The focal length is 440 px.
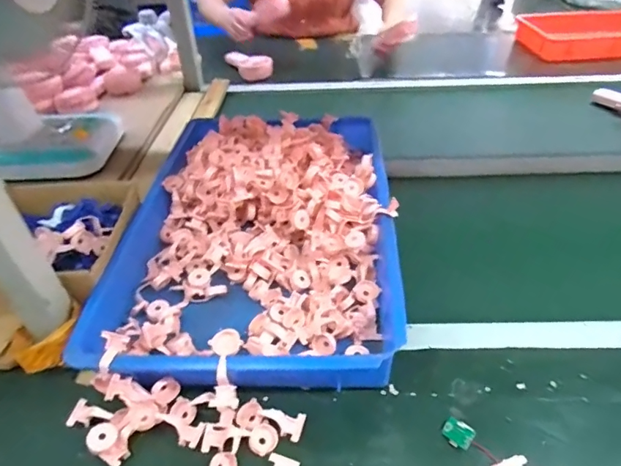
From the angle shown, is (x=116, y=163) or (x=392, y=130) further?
(x=392, y=130)

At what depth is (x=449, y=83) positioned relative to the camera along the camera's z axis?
3.952ft

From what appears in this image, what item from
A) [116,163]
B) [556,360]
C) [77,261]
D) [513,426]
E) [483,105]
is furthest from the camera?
[483,105]

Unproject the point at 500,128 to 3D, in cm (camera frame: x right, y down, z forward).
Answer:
(54.7, -30.0, 126.2)

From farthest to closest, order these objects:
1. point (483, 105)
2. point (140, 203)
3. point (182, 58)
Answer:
point (483, 105) → point (182, 58) → point (140, 203)

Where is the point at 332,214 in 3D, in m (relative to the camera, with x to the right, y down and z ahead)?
(0.031, -0.026, 0.614)

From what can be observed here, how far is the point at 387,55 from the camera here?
1198mm

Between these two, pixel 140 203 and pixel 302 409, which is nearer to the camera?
pixel 302 409

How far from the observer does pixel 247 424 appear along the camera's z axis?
1.560 ft

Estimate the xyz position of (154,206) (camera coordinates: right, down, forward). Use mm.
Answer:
(-241, -41, 680)

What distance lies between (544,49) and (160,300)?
1201 mm

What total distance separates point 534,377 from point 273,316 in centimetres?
31.3

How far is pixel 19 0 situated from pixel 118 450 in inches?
23.58

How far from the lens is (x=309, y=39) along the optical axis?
1.42 meters

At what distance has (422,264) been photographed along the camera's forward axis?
661 mm

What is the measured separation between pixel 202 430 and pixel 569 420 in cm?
38.8

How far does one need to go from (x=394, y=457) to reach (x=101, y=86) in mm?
1015

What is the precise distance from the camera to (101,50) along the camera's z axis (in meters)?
1.17

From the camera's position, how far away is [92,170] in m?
0.81

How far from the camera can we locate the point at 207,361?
490 mm

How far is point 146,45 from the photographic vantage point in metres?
1.06

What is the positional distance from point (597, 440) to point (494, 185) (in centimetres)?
57.1

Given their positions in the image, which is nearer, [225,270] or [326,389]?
[326,389]
